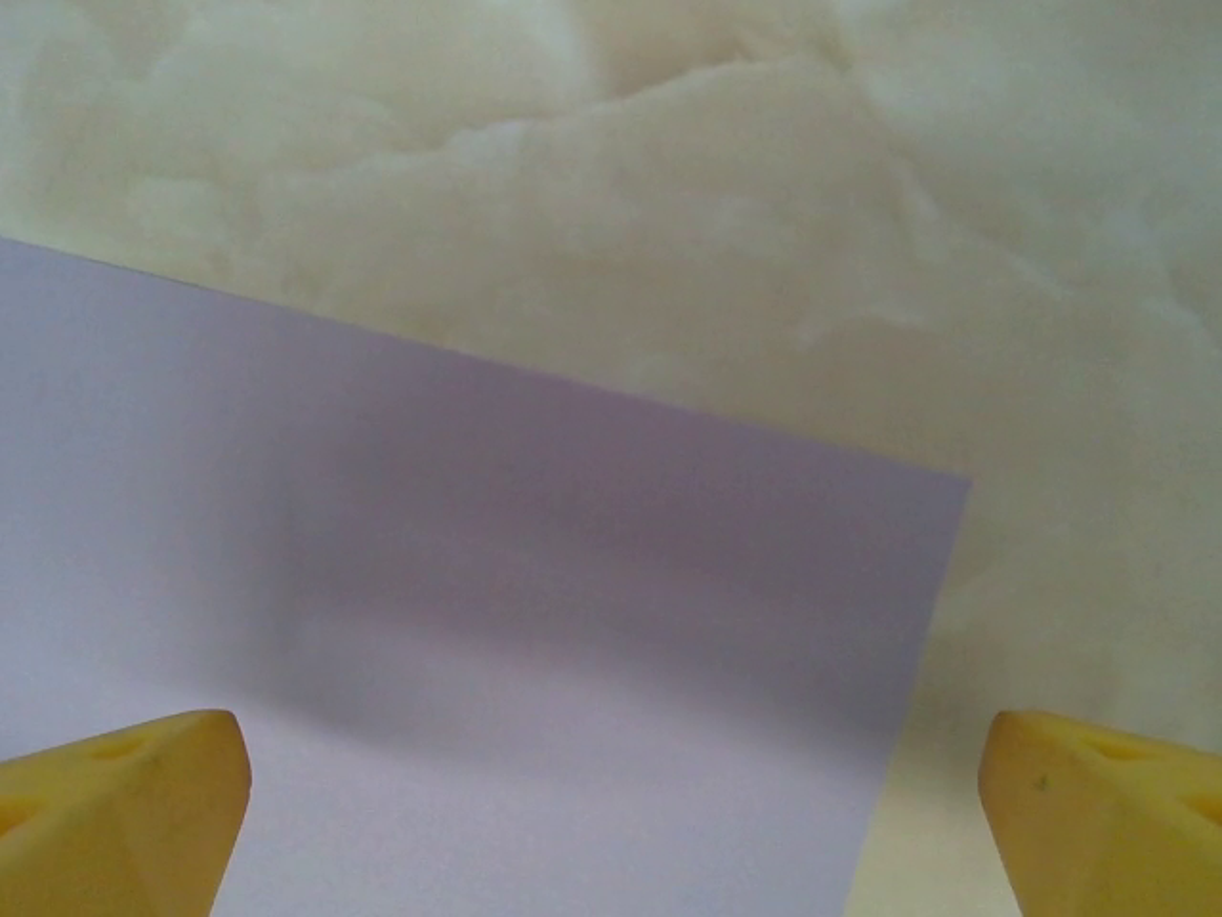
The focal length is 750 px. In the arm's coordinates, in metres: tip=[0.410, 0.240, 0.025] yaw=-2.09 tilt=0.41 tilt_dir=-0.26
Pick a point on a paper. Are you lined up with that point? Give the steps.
Paper: pixel (478, 631)
Where the gripper would land: (626, 708)
Offset right in the picture: about -0.022 m
Offset up in the picture: about 0.010 m
Picture right, in the arm's axes = (cos(yaw), sin(yaw)) = (cos(-2.09), sin(-2.09)) = (-0.496, -0.868)
Picture up, in the arm's axes = (-sin(yaw), cos(yaw)) = (0.868, -0.496)
Move = offset right * picture right + offset up * picture up = -0.022 * (-0.496, -0.868) + 0.010 * (0.868, -0.496) = (0.020, 0.014) m
Target = tip + move = (0.410, 0.240) + (0.020, 0.014) = (0.430, 0.254) m
Length of the move = sqrt(0.020^2 + 0.014^2) = 0.024 m
Lined up (within 0.02 m)? 0.024 >= 0.02, so no
